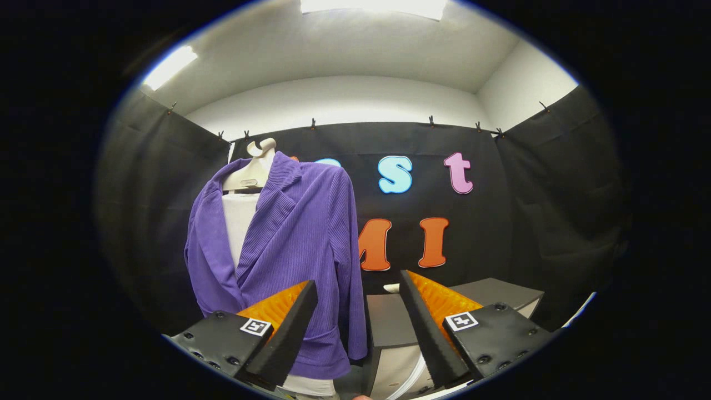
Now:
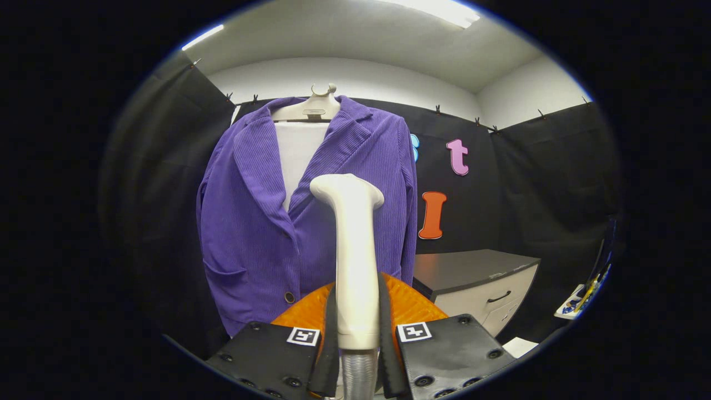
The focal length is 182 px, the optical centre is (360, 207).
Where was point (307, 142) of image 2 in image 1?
[246, 217]
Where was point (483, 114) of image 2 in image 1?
[487, 116]
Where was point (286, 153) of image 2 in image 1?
[231, 228]
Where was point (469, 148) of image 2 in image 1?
[471, 160]
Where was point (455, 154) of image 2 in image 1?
[455, 170]
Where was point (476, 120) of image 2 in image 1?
[477, 125]
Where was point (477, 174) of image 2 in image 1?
[483, 189]
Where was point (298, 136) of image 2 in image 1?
[239, 211]
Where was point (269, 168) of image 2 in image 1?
[219, 244]
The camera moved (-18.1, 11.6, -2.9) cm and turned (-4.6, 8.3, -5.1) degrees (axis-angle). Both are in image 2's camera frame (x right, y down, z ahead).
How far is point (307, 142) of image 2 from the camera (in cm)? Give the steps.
Same point in image 1: (246, 217)
Lens distortion: too large to triangulate
Depth by eye ≈ 31.1 cm
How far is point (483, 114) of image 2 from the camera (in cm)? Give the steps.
Same point in image 1: (487, 116)
Lens distortion: too large to triangulate
Depth by eye ≈ 159.4 cm
